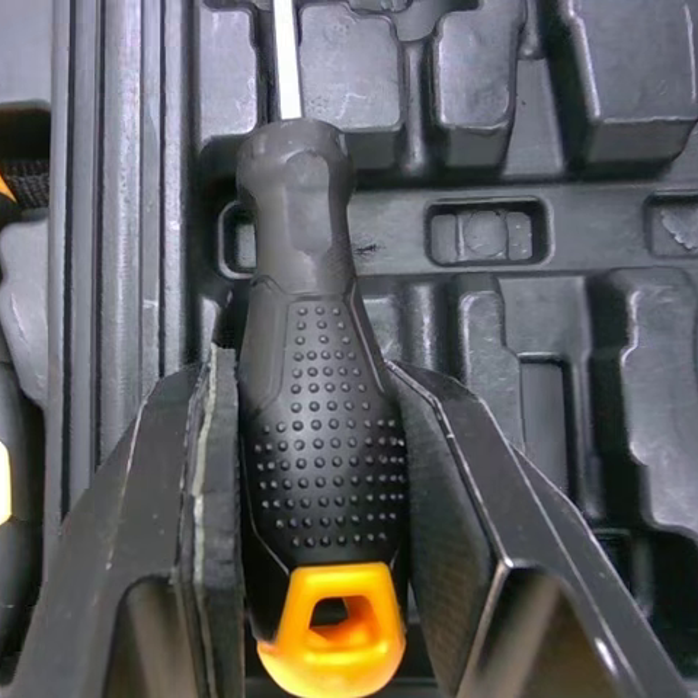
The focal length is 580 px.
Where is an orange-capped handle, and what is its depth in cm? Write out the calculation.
Location: (343, 660)
Opposite edges: (277, 635), (402, 627)
Size in pixels = sqrt((402 - 277)^2 + (635 - 627)^2) = 125 px
True size ≈ 1.6 cm
Depth = focal length * true size / size in pixels = 580 * 1.6 / 125 = 7.4 cm
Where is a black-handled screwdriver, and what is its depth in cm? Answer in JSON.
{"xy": [325, 450], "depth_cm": 7.4}
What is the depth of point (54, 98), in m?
0.111
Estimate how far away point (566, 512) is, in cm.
6.0
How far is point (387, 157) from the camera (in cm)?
11.7
